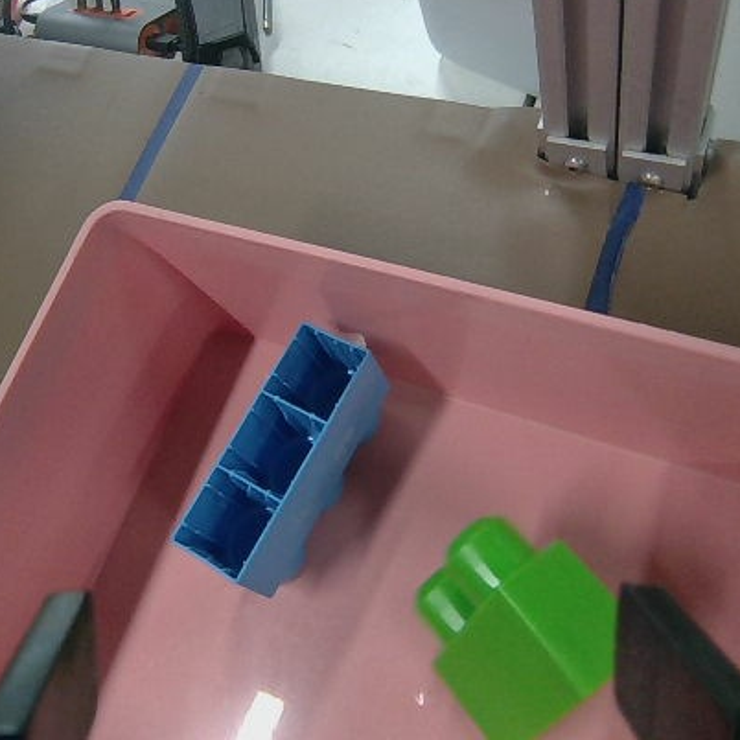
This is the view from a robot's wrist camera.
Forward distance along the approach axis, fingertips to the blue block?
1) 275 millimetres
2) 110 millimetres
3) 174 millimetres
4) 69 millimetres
3
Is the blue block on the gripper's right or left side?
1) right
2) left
2
